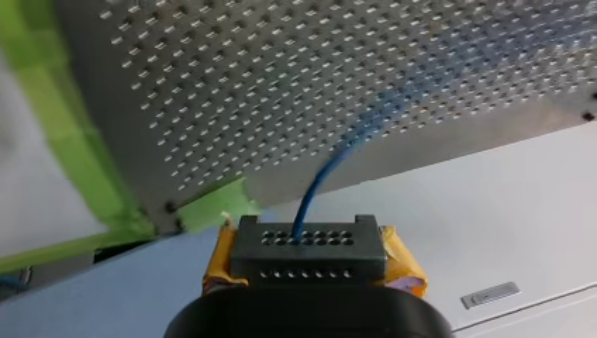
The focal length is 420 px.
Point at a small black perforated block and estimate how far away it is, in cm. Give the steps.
Pixel: (337, 255)
Edge pixels: (233, 249), (383, 249)
Span in pixels = 383 − 233 = 150 px
Actual span ≈ 4.0 cm
Distance from the camera = focal length × actual span / span in pixels = 420 × 4.0 / 150 = 11.2 cm
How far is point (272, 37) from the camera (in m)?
0.35
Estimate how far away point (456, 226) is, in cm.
95.1
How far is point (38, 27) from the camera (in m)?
0.30
